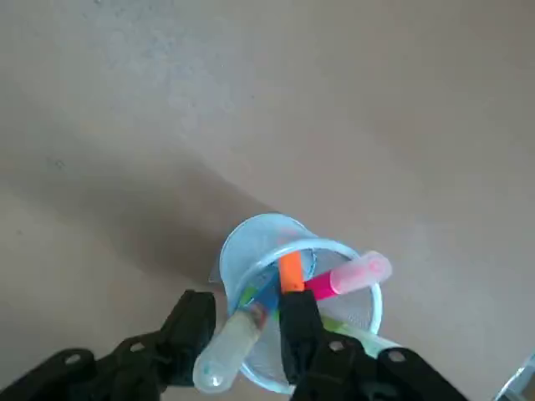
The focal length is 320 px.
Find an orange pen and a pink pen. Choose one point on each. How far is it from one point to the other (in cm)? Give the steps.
Orange pen: at (290, 271), depth ≈ 16.3 cm
Pink pen: at (352, 274), depth ≈ 15.3 cm
Gap across the image ≈ 2.9 cm
Depth gap = 16.3 - 15.3 = 1.0 cm
Total distance = √(gap across the image² + depth gap²) = √(2.9² + 1.0²) = 3.1 cm
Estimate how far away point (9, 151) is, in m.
0.211
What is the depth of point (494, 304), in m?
0.330
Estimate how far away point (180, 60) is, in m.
0.226
